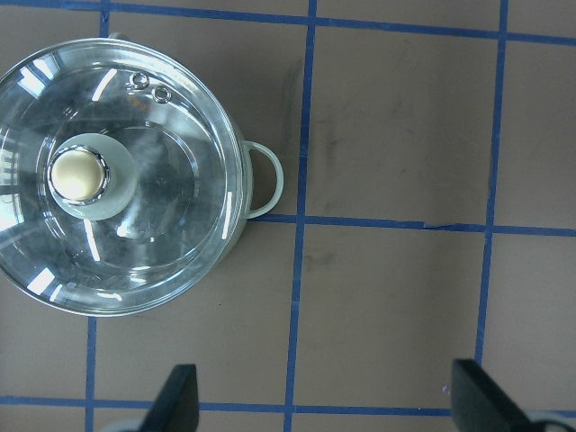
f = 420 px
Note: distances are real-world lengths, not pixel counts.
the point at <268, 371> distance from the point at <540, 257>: 15 in
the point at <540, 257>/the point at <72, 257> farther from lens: the point at <540, 257>
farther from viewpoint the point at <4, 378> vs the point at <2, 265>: the point at <4, 378>
